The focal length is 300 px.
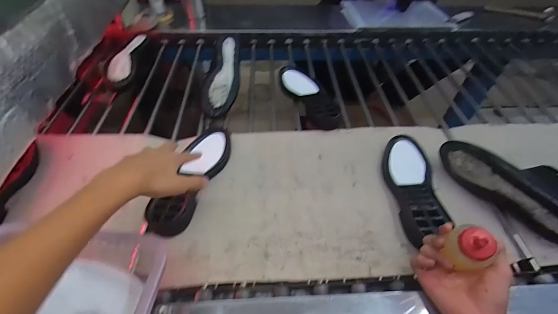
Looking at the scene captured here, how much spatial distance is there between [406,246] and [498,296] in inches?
5.43

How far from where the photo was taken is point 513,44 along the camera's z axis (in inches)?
39.15

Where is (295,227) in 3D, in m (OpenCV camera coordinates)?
(0.028, 0.121, 0.511)

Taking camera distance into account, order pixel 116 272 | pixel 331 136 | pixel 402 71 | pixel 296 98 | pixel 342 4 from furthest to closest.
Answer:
1. pixel 342 4
2. pixel 402 71
3. pixel 296 98
4. pixel 331 136
5. pixel 116 272

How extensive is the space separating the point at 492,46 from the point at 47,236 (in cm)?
129.0

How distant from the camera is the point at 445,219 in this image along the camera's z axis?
1.612 ft

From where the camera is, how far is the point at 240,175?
23.21 inches

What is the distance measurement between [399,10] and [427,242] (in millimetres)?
966

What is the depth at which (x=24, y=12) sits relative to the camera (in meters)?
0.522

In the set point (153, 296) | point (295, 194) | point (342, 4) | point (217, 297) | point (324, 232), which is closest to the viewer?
point (153, 296)

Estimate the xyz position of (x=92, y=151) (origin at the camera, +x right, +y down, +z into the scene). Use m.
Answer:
(-0.396, -0.013, 0.634)

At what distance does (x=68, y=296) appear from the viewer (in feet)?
1.163

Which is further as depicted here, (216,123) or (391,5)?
(391,5)

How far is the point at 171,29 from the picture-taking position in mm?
1060

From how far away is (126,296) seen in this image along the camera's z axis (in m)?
0.386

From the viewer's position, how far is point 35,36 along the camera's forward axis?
52.3 cm

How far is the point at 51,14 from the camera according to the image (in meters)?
0.569

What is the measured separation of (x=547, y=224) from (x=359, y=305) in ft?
1.114

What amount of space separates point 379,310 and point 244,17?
99.3cm

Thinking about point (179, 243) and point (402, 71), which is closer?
point (179, 243)

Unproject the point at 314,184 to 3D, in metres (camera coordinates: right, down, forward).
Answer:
(0.069, 0.054, 0.575)

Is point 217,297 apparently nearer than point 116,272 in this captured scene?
No

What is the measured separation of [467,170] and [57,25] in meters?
0.826
